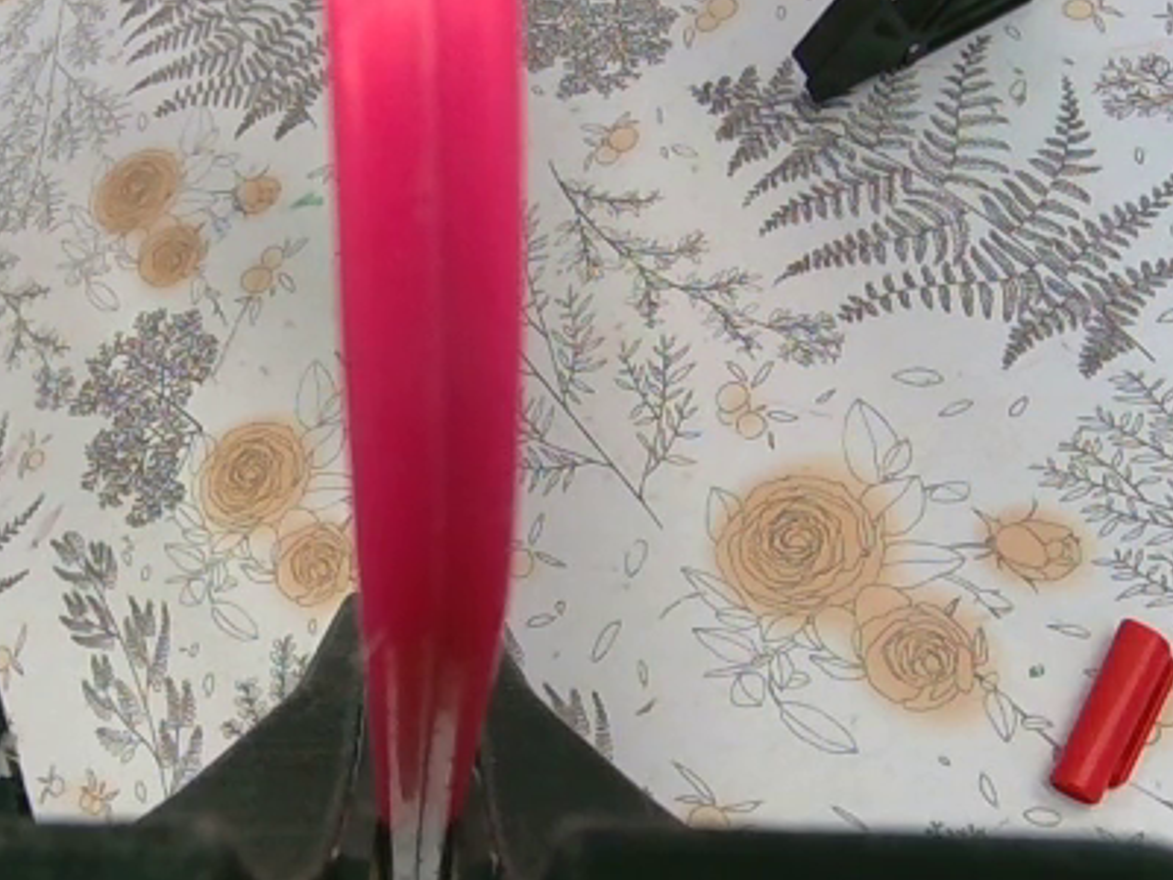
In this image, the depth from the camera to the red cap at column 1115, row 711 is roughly 10.1 inches.
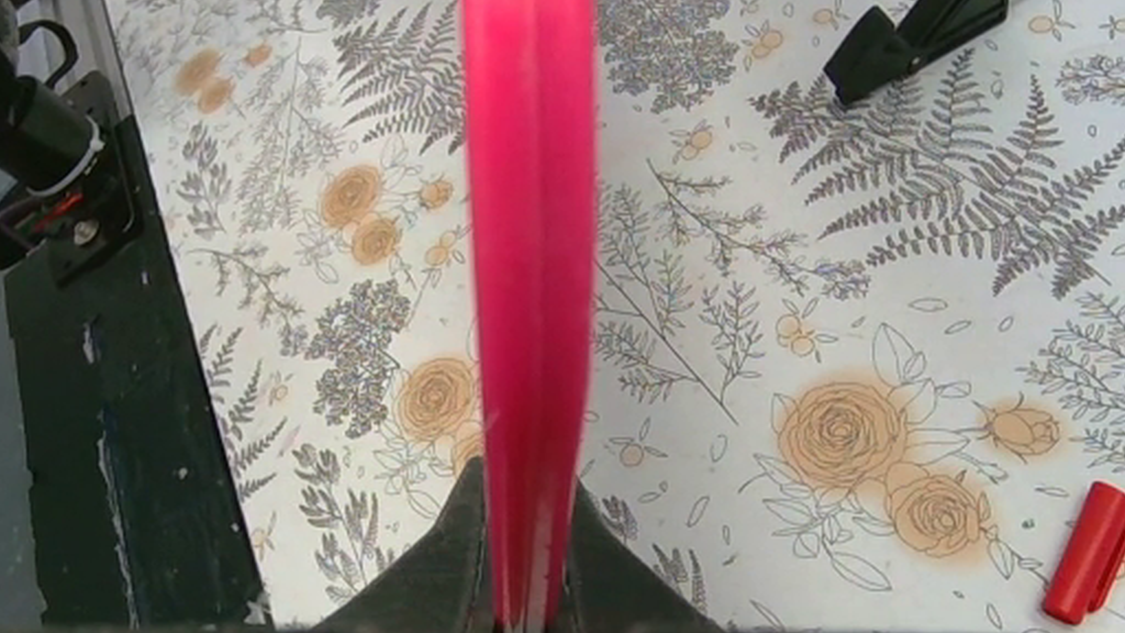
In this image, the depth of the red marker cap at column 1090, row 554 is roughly 9.8 inches.
